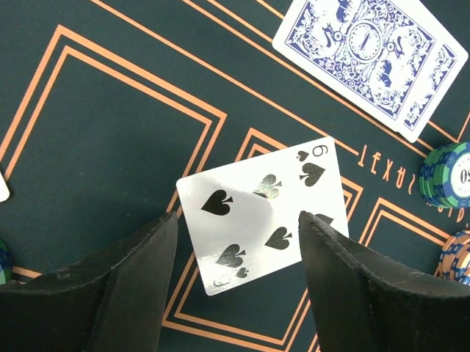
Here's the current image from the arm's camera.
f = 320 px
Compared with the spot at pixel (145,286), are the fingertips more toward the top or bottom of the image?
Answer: Top
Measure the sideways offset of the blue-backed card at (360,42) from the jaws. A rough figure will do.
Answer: Right: 7cm
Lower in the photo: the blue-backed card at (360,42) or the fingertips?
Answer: The fingertips
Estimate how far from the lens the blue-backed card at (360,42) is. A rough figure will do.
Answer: 17cm
